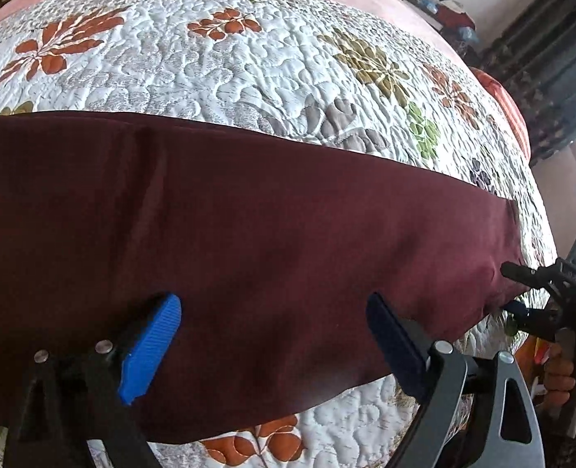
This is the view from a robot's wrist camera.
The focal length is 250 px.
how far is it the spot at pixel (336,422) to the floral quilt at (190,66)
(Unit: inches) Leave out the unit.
10.9
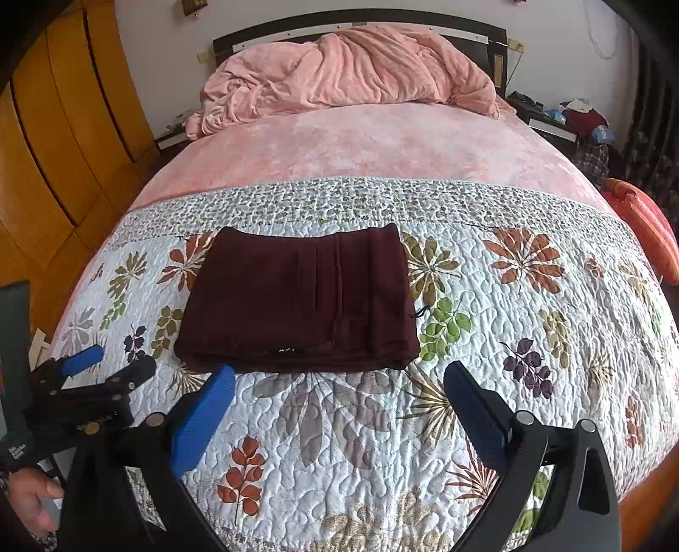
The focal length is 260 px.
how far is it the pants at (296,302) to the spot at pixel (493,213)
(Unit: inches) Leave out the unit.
16.3
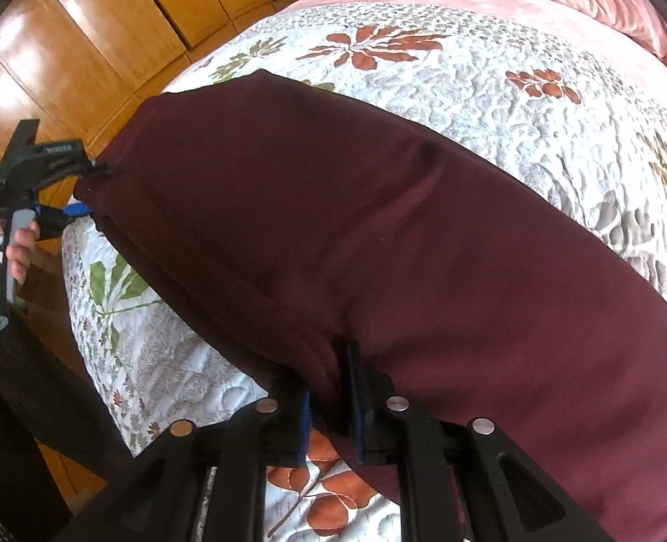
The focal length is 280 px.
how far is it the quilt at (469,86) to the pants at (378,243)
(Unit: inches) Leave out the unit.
6.9
